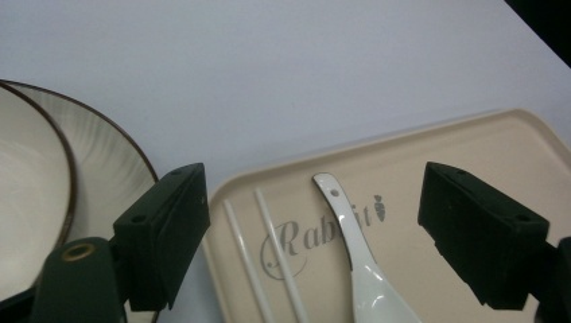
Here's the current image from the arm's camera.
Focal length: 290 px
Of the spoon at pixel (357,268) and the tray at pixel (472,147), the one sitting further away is the tray.
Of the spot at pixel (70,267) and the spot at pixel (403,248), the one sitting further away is the spot at pixel (403,248).
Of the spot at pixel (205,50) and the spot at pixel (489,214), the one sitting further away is the spot at pixel (205,50).
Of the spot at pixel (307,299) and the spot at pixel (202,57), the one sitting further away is the spot at pixel (202,57).
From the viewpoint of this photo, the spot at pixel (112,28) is 22.2 cm away.
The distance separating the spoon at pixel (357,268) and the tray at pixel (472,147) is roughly 18.7 cm.
